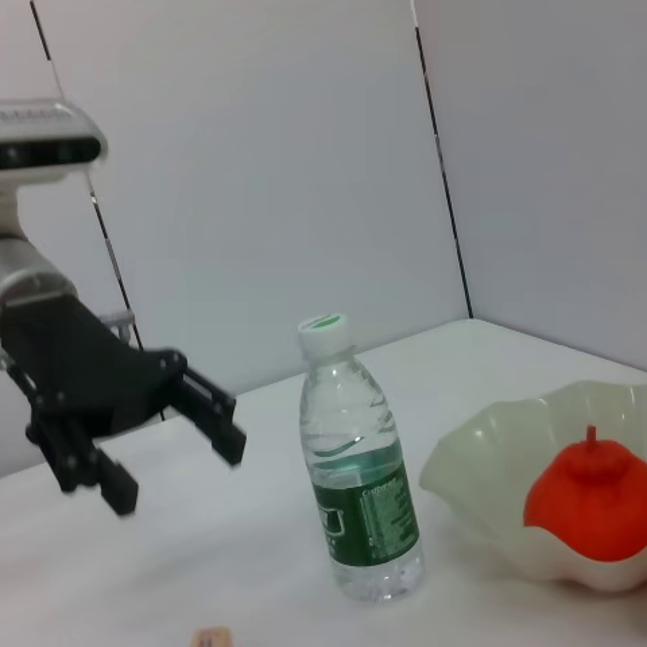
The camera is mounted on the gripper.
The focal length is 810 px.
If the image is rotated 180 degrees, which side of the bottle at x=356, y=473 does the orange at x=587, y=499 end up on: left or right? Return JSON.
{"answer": "left"}
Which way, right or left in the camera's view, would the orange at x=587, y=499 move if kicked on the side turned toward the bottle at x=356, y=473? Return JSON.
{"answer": "right"}
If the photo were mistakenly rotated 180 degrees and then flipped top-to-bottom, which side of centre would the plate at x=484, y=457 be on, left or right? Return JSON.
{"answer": "left"}
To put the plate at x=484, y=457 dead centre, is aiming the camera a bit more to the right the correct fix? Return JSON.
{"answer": "yes"}
